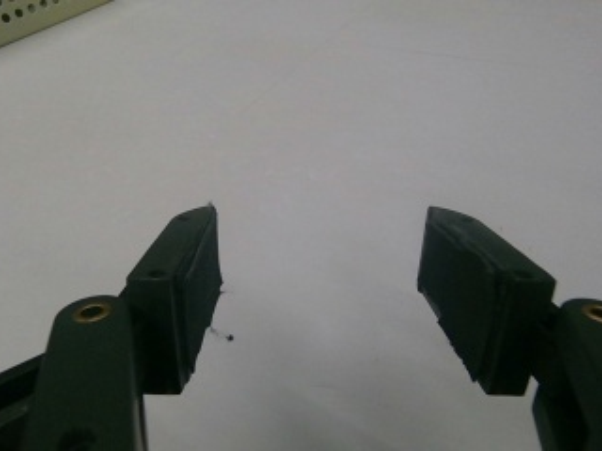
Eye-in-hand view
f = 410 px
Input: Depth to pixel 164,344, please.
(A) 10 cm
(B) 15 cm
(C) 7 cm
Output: (C) 7 cm
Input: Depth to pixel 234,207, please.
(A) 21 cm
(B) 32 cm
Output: (A) 21 cm
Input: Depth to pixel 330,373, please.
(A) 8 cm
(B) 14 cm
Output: (B) 14 cm
